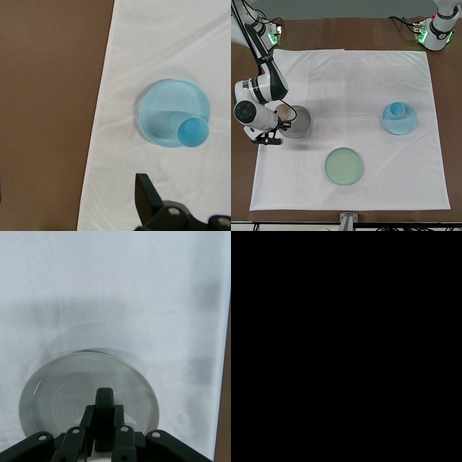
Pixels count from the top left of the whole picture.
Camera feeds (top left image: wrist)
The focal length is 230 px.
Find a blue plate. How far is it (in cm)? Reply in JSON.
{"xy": [163, 108], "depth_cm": 60.8}
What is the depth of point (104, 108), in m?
0.616
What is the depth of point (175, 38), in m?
0.577
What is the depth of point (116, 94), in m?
0.608
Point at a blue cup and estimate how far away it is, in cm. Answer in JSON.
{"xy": [193, 131], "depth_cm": 55.2}
